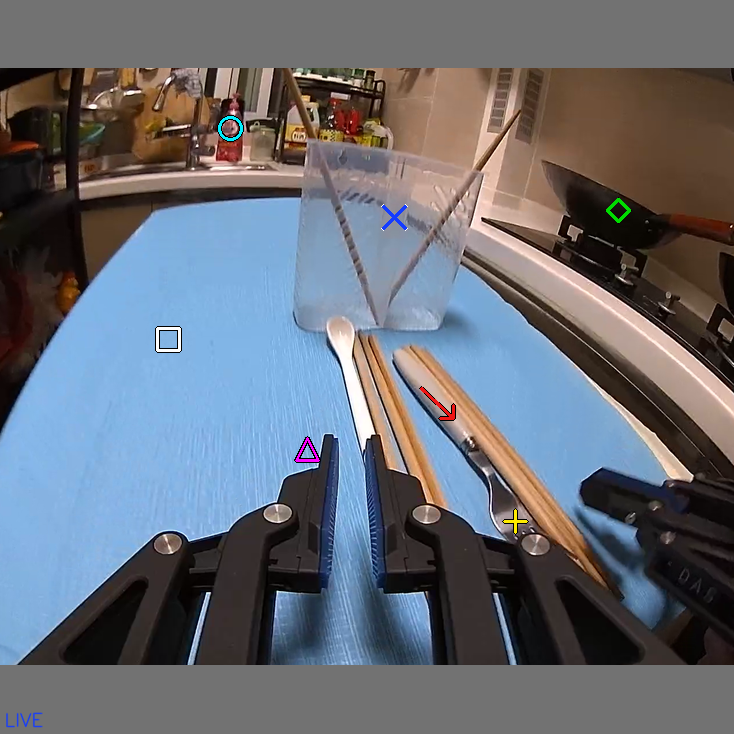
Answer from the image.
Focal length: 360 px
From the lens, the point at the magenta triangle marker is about eight inches away.
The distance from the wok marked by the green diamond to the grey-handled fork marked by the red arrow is twenty-two inches.
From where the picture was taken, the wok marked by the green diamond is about eighteen inches away.
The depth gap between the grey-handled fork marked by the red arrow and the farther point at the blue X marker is two inches.
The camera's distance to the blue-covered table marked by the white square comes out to ten inches.
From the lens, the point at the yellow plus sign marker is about seven inches away.
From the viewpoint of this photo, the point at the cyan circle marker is forty-one inches away.
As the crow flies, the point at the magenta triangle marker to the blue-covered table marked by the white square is six inches.
